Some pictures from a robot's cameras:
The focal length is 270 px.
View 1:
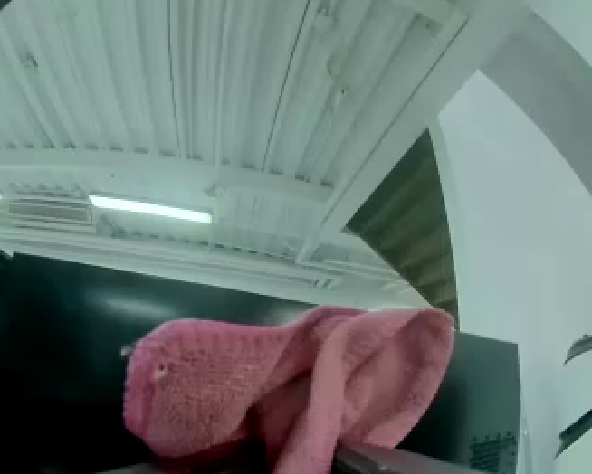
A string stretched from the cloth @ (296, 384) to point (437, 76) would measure 1.73 m.
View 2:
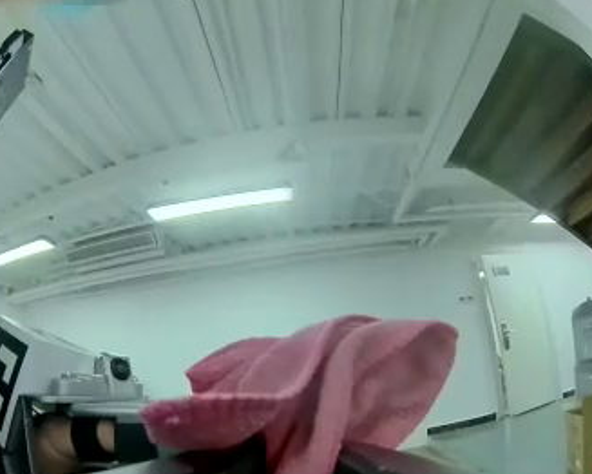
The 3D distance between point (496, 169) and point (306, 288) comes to 2.26 m.
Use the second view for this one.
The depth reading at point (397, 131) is 1.98 m.
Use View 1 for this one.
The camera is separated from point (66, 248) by 3.12 m.
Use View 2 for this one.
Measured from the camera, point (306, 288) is 3.15 m away.
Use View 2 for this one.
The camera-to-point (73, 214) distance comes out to 2.37 m.
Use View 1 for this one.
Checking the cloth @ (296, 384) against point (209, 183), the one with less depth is the cloth @ (296, 384).
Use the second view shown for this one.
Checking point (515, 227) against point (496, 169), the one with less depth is point (496, 169).
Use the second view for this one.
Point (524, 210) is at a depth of 2.73 m.
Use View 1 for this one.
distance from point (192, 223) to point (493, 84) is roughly 3.61 m
